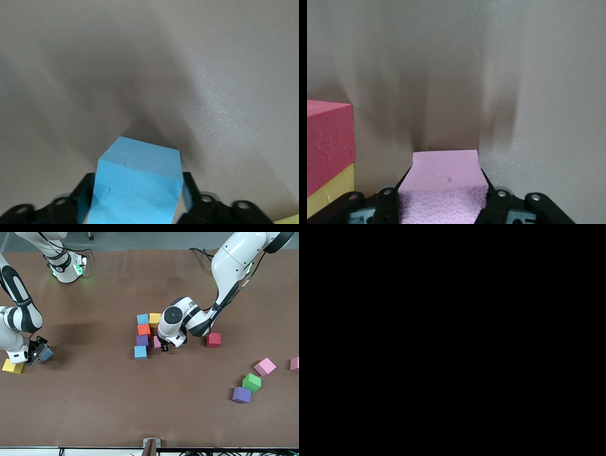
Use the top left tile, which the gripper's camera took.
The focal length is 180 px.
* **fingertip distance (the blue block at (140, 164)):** 5.0 cm.
